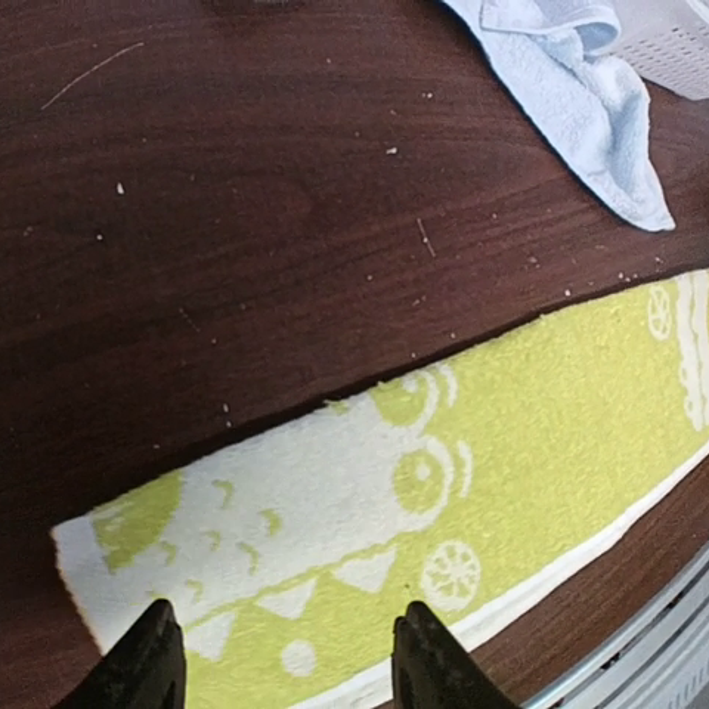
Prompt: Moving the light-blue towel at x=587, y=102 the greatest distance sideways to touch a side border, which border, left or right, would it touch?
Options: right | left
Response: left

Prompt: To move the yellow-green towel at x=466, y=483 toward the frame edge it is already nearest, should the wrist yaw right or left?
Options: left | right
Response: left

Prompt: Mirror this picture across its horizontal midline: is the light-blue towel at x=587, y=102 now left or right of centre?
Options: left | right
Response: right

